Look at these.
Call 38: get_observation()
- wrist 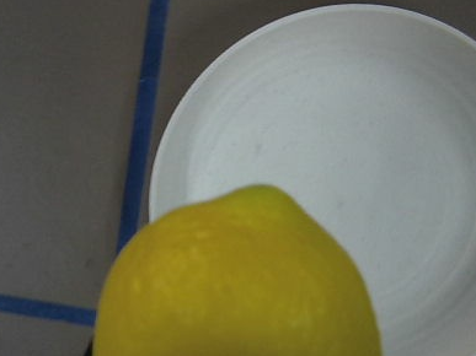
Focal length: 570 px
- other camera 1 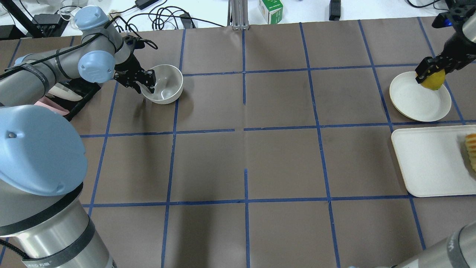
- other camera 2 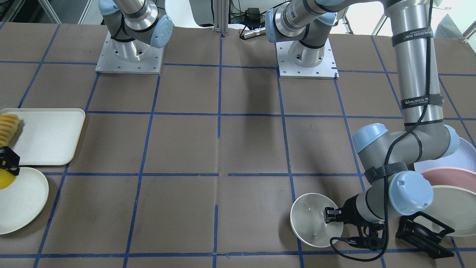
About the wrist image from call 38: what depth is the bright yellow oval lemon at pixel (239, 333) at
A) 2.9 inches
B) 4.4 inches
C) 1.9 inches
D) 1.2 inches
B
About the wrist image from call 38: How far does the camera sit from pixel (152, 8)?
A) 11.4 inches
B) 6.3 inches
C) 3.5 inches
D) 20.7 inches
A
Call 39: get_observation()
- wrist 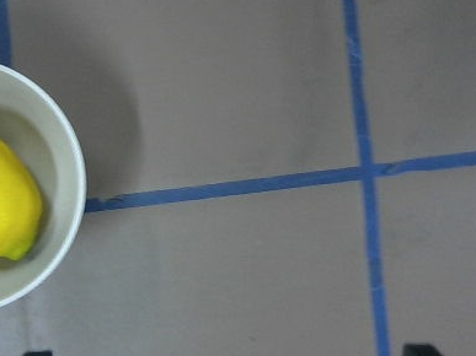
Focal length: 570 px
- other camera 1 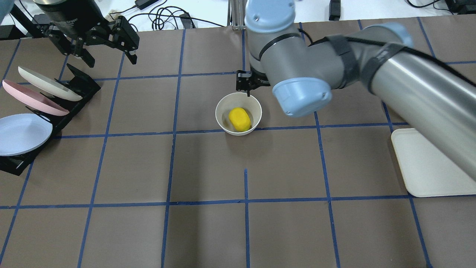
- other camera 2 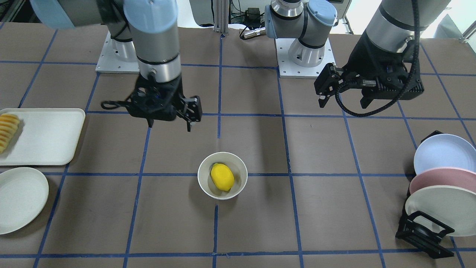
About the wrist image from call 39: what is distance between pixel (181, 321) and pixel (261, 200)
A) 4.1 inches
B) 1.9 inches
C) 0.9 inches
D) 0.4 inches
A
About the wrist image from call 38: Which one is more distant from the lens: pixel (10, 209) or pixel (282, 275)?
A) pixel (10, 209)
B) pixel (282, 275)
A
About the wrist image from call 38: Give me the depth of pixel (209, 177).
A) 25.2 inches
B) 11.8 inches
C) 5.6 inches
B
